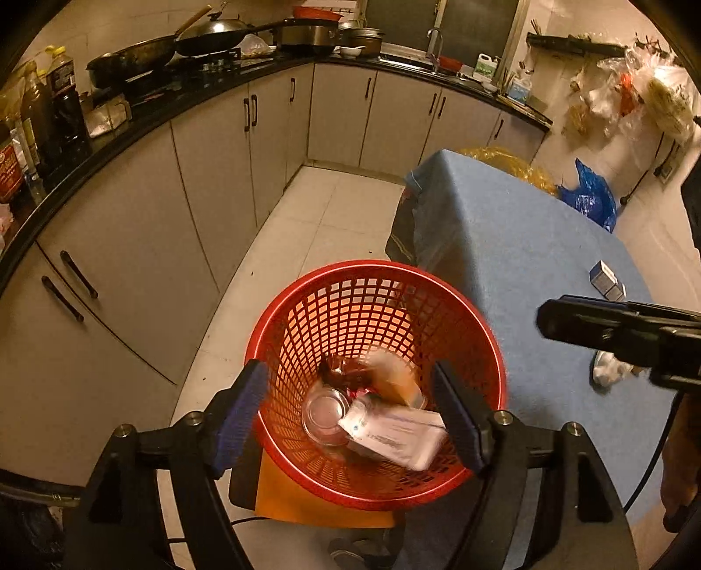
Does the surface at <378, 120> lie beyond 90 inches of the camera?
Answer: nope
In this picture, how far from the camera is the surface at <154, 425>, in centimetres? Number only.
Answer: 57.9
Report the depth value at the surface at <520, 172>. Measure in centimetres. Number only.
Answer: 84.8
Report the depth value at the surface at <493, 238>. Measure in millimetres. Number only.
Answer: 318
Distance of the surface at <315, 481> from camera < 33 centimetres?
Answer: yep
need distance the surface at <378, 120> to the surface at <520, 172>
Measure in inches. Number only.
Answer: 35.2
